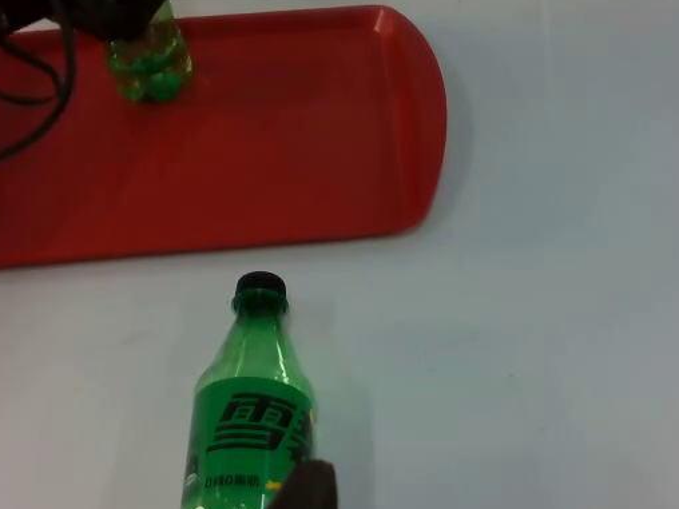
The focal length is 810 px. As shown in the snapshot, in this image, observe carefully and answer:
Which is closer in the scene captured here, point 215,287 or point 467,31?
point 215,287

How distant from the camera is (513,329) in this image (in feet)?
1.548

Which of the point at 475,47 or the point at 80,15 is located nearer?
the point at 80,15

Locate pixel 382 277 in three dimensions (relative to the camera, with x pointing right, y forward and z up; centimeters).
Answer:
(2.7, 50.7, -1.4)

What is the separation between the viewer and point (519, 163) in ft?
1.859

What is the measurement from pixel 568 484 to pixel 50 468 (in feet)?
0.887

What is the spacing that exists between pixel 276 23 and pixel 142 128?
152 millimetres

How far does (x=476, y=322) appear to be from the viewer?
1.565 ft

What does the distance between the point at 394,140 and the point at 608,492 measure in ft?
0.954

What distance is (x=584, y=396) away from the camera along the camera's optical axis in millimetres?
438

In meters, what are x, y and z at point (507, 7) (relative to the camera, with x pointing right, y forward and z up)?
(0.142, 0.697, 0.208)

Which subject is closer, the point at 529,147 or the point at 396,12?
the point at 529,147

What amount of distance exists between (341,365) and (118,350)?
13.3cm

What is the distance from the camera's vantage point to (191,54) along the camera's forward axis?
67.9 centimetres

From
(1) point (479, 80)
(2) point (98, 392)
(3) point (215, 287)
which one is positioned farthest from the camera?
(1) point (479, 80)

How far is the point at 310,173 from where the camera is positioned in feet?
1.876

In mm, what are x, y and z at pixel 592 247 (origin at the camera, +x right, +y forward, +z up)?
(159, 509, 4)

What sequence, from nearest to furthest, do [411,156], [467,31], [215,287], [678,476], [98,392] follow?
[678,476], [98,392], [215,287], [411,156], [467,31]

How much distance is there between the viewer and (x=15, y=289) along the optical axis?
0.524 metres

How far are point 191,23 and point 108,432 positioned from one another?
37.9 centimetres

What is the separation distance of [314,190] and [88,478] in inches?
9.33

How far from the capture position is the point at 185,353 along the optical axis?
0.479 metres

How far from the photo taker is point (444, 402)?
44.2 cm
